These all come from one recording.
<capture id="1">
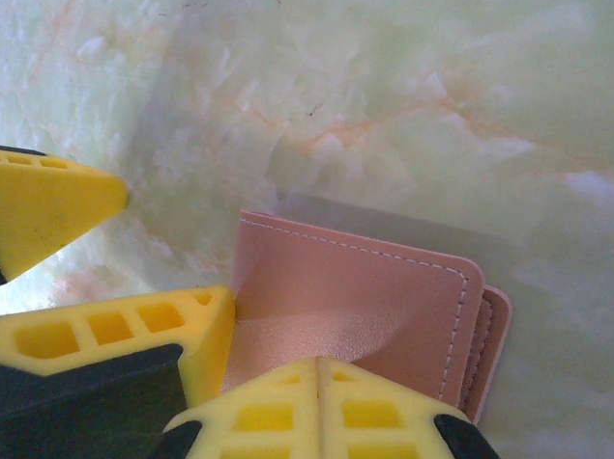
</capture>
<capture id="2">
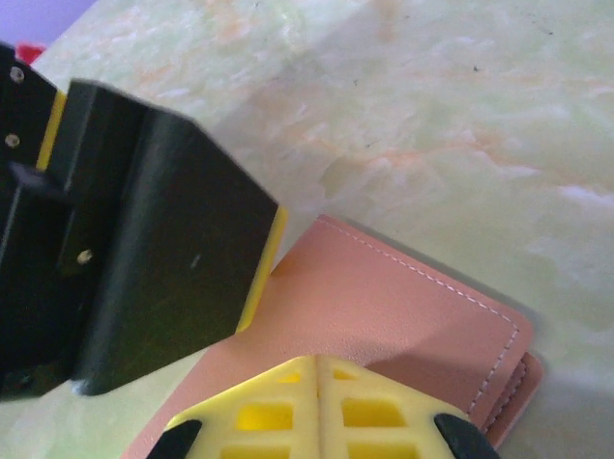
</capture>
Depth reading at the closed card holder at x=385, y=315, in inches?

4.2

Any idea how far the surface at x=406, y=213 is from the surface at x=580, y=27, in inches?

4.0

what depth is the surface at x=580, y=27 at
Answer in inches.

5.6

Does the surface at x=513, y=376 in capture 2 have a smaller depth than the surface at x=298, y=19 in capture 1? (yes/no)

yes

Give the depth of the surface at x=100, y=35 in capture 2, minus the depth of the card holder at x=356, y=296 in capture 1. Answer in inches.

11.0

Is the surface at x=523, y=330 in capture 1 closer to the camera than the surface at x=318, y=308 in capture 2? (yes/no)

yes

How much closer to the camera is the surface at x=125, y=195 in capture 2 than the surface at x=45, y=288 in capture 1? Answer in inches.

6.7

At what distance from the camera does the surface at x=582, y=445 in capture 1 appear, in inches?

3.0

